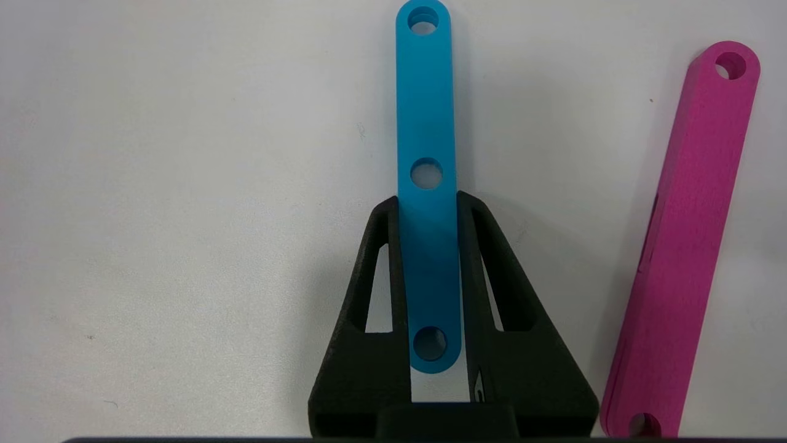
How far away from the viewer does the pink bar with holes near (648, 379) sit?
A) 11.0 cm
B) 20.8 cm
A
